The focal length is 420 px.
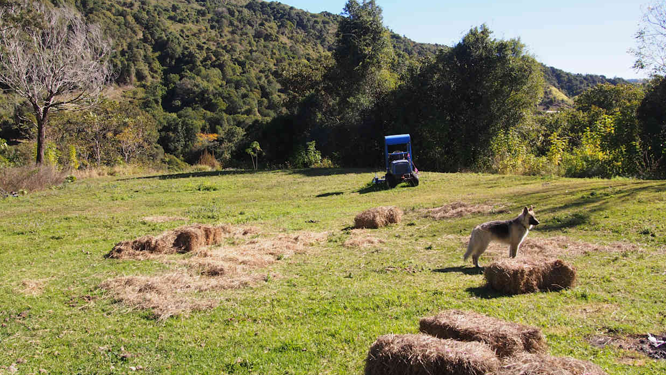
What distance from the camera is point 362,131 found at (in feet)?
96.1

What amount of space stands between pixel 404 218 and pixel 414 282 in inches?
227

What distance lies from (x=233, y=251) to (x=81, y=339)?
13.2ft

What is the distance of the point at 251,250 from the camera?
29.9 feet

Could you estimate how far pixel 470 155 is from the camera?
1038 inches

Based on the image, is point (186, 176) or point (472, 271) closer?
point (472, 271)

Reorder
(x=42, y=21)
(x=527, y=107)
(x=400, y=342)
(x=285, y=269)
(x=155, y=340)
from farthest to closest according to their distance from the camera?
(x=527, y=107), (x=42, y=21), (x=285, y=269), (x=155, y=340), (x=400, y=342)

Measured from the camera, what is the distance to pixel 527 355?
3127 millimetres

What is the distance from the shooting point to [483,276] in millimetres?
6583

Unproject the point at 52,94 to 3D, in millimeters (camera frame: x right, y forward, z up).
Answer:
(-15682, 23486, 5205)

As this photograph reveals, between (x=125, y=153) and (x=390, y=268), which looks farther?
(x=125, y=153)

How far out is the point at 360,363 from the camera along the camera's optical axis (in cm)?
422

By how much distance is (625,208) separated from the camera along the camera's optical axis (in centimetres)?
1040

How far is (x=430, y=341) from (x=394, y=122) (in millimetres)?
25958

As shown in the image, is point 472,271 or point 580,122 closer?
point 472,271

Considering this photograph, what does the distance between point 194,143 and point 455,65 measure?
3501 cm

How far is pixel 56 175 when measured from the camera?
2221cm

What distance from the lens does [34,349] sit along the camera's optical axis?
495 centimetres

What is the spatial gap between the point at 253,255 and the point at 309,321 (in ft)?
11.8

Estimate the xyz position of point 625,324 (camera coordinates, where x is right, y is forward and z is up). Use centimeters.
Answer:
(321, 457, -151)

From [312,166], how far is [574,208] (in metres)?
20.3

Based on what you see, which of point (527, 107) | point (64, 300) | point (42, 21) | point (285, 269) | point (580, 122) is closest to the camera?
point (64, 300)

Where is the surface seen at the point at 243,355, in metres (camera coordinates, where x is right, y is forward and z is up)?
(-0.98, 4.59, -1.84)
